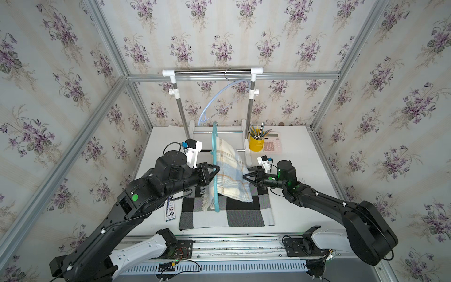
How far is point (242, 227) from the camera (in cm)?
80.6
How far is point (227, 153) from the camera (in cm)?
72.8
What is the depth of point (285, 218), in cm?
83.4
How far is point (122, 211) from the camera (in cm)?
38.2
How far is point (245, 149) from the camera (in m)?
1.06
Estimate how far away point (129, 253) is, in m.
0.52
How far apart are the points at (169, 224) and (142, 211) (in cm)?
50.0
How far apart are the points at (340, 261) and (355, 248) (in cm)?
39.5
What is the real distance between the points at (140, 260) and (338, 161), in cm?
110.3
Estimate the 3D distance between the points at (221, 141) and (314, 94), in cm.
73.9
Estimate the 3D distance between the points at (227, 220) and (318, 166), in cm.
63.9
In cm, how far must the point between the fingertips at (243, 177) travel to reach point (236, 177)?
6.3
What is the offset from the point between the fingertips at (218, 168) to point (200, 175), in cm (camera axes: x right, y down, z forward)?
-4.8, 0.9, -9.0
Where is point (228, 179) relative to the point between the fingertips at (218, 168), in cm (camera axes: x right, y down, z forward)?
3.7, 5.8, 8.5
